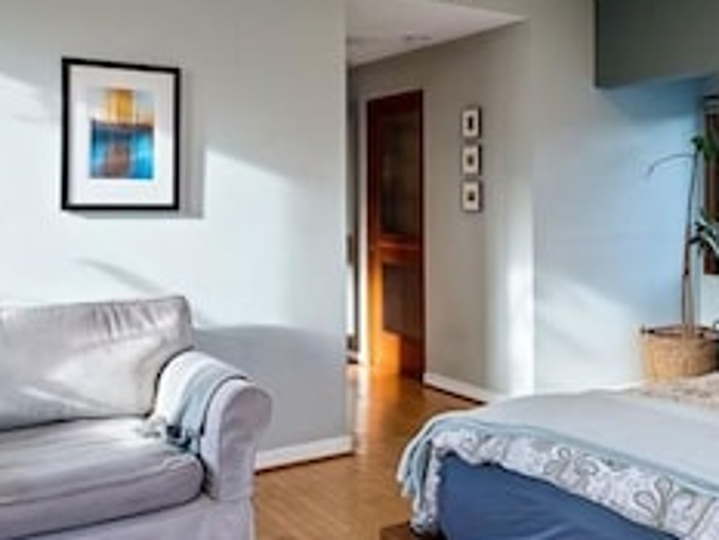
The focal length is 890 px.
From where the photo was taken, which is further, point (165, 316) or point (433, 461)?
point (165, 316)

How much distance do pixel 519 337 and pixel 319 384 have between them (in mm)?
1452

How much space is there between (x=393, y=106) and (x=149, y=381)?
3.67 metres

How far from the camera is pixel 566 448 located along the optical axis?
217 cm

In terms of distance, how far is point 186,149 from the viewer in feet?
13.4

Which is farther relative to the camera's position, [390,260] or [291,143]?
[390,260]

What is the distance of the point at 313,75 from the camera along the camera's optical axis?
4358 millimetres

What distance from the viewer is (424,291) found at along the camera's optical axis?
6.32 metres

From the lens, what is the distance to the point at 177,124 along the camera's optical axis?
4.03 metres

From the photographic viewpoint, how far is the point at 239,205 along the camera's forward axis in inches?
166

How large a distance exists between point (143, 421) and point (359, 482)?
118 centimetres

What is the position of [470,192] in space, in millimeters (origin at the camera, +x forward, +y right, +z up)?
(5704, 744, 506)

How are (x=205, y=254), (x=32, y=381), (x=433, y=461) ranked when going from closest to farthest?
1. (x=433, y=461)
2. (x=32, y=381)
3. (x=205, y=254)

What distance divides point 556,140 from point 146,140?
2.47 meters

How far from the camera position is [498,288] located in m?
5.49

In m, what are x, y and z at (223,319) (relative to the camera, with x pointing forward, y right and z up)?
(4.20, -0.60, -0.22)

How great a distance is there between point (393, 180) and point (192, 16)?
2.87m

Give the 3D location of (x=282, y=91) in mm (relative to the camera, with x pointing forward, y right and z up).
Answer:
(4287, -348, 862)

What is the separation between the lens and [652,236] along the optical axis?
18.3 ft

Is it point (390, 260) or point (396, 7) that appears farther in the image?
point (390, 260)

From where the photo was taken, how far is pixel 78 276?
3874 mm

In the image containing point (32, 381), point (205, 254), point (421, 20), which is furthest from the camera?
point (421, 20)

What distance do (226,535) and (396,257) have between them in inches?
151
